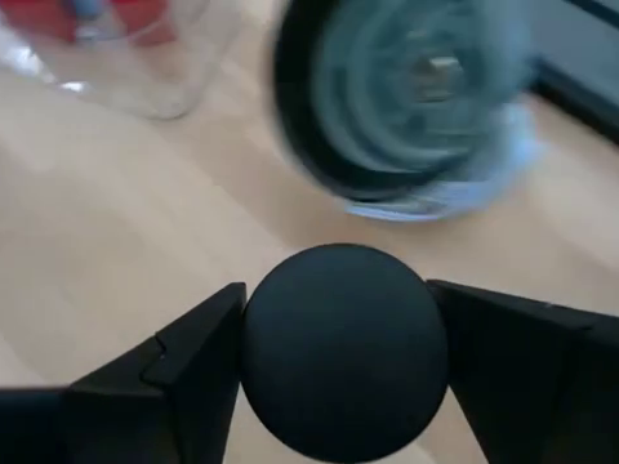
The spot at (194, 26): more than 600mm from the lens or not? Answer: No.
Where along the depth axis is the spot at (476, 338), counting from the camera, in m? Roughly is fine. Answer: 0.08m.
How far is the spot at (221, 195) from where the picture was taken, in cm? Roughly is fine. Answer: 33cm.
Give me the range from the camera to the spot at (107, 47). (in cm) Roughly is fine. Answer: 38cm.
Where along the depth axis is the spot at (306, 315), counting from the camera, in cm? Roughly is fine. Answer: 9cm.
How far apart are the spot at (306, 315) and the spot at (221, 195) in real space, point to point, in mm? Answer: 256mm.
